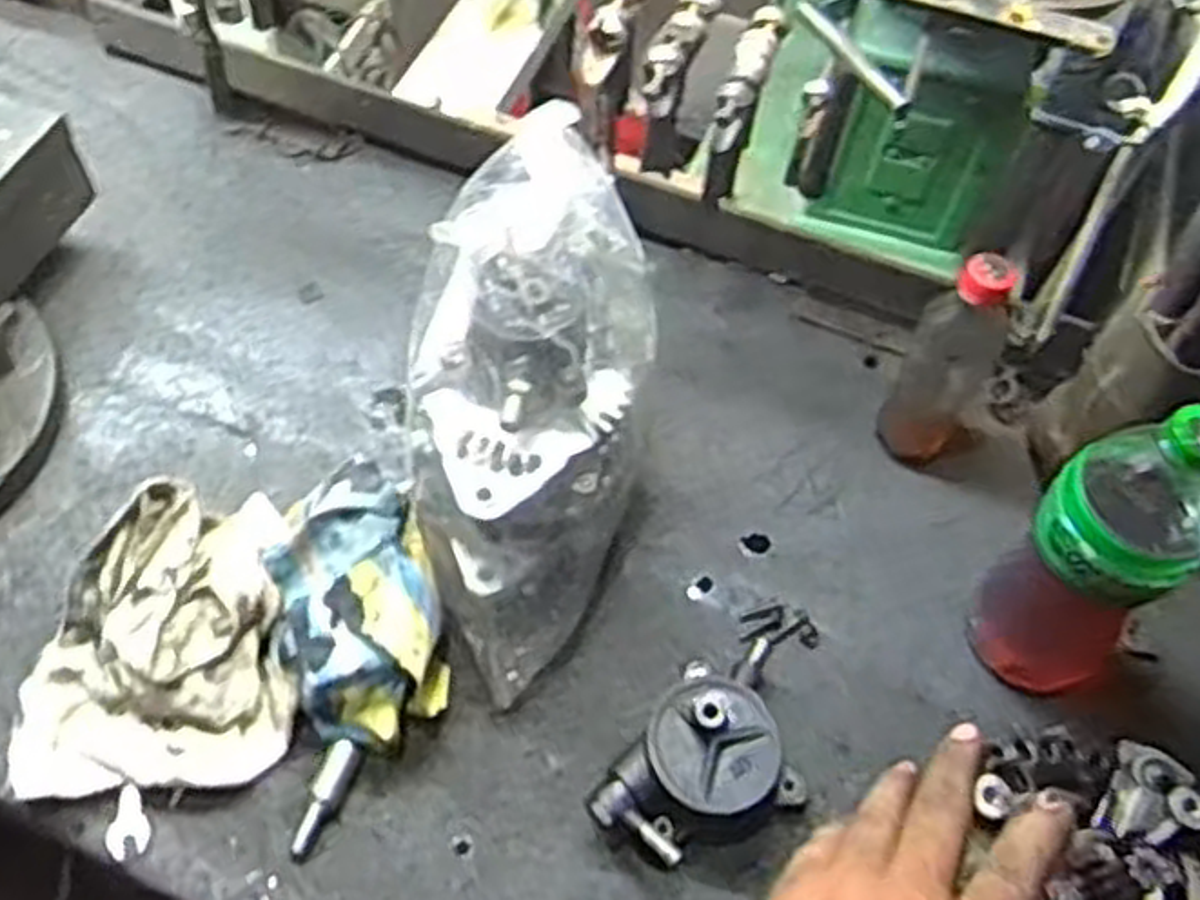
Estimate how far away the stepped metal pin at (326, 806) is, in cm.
73.0
